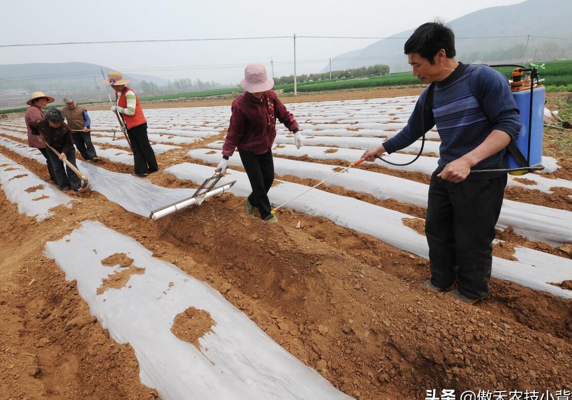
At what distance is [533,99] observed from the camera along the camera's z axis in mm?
1517

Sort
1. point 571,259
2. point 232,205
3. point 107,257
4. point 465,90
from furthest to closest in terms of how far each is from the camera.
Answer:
point 232,205 > point 107,257 > point 571,259 > point 465,90

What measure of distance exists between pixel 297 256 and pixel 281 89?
2947 centimetres

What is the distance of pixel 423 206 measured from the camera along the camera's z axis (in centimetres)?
315

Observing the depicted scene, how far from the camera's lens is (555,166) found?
11.8 feet

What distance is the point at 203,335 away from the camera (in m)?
1.80

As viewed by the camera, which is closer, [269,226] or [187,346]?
[187,346]

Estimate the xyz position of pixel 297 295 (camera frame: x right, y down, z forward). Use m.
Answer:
(0.08, 0.70, 2.18)

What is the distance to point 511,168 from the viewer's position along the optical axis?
154 centimetres

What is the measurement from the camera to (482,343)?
1571 millimetres

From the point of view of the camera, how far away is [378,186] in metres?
3.55

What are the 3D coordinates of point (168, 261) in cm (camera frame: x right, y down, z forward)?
(-104, 54, 262)

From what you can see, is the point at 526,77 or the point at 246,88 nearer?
the point at 526,77

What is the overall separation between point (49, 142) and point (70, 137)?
11.7 inches

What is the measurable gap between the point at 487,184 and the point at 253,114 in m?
1.91

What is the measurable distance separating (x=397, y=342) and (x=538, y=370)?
2.12ft

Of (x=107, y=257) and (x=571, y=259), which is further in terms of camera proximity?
(x=107, y=257)

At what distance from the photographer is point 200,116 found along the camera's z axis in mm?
12713

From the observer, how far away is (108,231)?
3106mm

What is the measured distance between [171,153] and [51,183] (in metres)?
2.16

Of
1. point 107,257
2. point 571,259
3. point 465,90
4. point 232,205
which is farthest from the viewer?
point 232,205

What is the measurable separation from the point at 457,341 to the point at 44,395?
2291mm

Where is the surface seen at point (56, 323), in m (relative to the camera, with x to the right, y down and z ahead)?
(-1.64, 0.89, 2.14)
